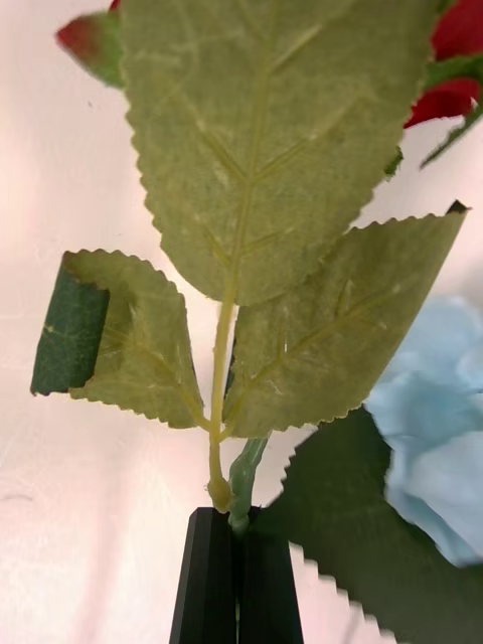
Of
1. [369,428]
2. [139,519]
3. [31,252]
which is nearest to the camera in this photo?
[369,428]

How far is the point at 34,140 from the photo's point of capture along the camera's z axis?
0.465 ft

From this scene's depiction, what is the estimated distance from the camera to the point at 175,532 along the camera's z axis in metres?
0.193

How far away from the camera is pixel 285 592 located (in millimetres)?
83

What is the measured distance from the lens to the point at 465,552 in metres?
0.095

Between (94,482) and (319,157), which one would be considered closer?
(319,157)

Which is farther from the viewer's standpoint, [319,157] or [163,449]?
[163,449]

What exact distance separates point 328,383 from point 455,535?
2.15 inches

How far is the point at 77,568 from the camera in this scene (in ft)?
0.637

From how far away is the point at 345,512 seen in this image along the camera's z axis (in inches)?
4.03

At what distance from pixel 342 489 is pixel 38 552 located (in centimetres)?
16.5

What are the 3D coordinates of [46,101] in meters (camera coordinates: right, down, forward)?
(-0.068, -0.079, 0.139)

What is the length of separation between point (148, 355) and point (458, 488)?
0.087 metres

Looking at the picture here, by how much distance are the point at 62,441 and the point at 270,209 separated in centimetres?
15.4

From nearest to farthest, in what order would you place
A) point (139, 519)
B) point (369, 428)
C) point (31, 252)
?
1. point (369, 428)
2. point (31, 252)
3. point (139, 519)

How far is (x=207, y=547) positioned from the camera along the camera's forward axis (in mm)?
91

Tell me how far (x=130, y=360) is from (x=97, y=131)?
0.101m

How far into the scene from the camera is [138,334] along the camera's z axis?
0.084 metres

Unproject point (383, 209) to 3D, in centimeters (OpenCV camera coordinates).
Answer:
(5.8, -4.6, 15.9)

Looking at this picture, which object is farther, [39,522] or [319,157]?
[39,522]

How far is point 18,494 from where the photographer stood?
0.592ft

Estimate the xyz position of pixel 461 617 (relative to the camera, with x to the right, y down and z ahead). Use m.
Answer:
(0.052, 0.070, 0.092)

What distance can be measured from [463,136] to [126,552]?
23.9 cm
